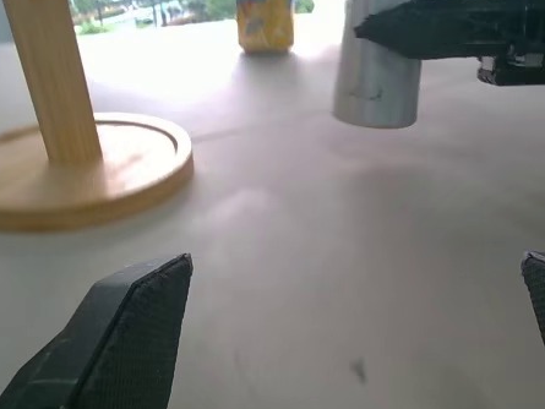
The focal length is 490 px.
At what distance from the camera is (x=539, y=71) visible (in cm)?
22.9

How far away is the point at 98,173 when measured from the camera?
26.0 cm

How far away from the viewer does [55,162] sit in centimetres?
27.3

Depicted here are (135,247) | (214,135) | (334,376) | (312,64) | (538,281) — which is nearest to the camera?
(538,281)

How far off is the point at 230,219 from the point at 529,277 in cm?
15.9

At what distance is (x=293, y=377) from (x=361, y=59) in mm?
174

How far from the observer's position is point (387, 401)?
0.137 metres

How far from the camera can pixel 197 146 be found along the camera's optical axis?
318mm

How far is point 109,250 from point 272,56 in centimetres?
38.9

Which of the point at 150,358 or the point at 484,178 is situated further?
the point at 484,178

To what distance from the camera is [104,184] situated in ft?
0.816

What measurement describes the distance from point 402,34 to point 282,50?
341 mm

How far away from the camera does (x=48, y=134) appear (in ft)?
0.871

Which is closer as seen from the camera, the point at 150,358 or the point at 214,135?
the point at 150,358

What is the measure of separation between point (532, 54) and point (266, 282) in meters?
0.162

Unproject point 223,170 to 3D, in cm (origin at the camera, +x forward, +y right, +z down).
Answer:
(28.6, -2.8, -1.9)

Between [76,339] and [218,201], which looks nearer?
[76,339]

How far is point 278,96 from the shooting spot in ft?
1.383

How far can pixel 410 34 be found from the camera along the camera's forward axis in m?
0.232

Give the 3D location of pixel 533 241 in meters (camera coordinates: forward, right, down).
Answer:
(0.206, 0.116, 0.016)

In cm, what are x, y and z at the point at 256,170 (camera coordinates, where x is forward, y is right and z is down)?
(28.4, -0.9, -1.9)

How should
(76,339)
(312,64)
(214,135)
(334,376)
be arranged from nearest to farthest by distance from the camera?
(76,339), (334,376), (214,135), (312,64)

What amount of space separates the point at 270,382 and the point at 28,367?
0.316ft
